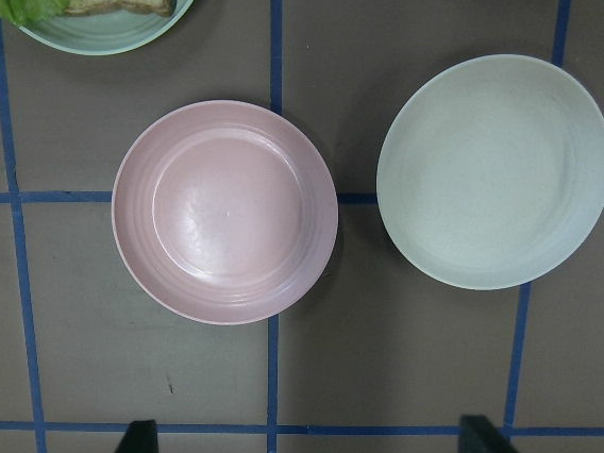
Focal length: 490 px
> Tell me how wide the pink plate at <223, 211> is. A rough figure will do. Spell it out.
twenty centimetres
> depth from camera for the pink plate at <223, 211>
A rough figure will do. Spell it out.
forty-six centimetres
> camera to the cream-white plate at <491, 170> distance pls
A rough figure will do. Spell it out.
forty-four centimetres
